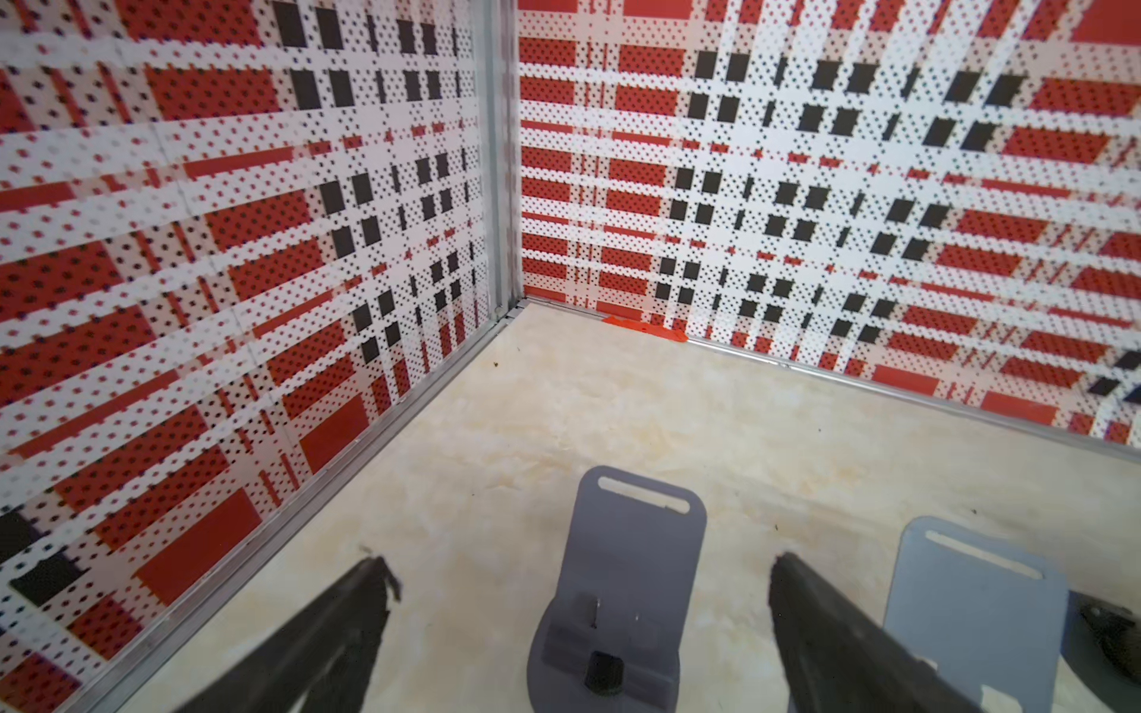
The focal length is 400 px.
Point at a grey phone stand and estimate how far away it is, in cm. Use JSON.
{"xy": [630, 556], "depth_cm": 18.2}
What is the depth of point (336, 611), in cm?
7.6
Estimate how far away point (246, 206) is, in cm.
26.3
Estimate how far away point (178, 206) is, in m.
0.230
